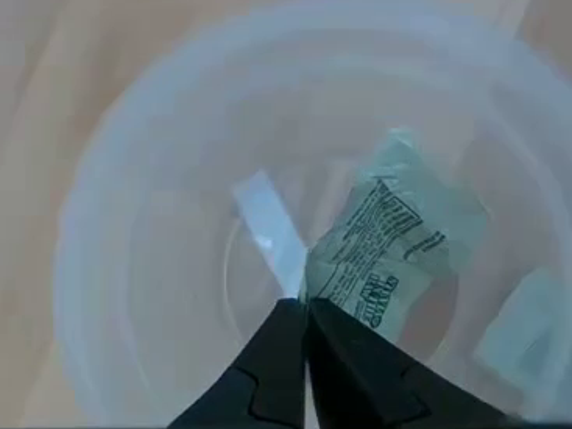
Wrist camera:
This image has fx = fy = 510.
**What's the depth of point [271, 382] in this frame in cm? Round it. Answer in JSON.**
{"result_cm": 7}

**Let me know the depth of point [307, 328]. Report lengths in cm. Round it. Answer in JSON.**
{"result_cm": 9}

**How much distance separates the camera from point [92, 214] in cm? Round it. Answer in JSON.**
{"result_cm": 16}

**How far are point [307, 328] and point [337, 17] from each other in cm? Round it. Answer in JSON.**
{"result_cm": 10}

**Is point [209, 21] nearer the camera than point [529, 301] is? Answer in JSON.**
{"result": false}

**Between point [0, 41] and point [337, 17], which is at greater depth? Answer in JSON.**
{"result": "point [0, 41]"}

